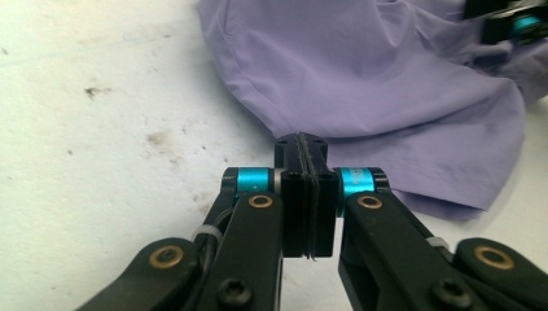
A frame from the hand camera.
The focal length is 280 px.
(1) which is deeper the spot at pixel (264, 227) or the spot at pixel (505, 22)
Solution: spot at pixel (505, 22)
(2) Distance from camera to the spot at pixel (375, 183): does it exceed 0.1 m?
Solution: no
(3) The spot at pixel (283, 93) is how far from the camera? In meters, please. No need to be exact. Leave out the unit.
Solution: 0.18
(4) camera to the spot at pixel (297, 152) distance pls
In meters, please. No need to be exact. Leave out the unit.
Solution: 0.10
(5) Give me the range from the camera to the spot at pixel (343, 210). In meters, please. No need to be exact. Leave out the unit.
Solution: 0.09
(6) how far away is the spot at pixel (363, 222) from the camera in this shot
In meters, please. No need to be exact. Leave out the unit.
Solution: 0.07
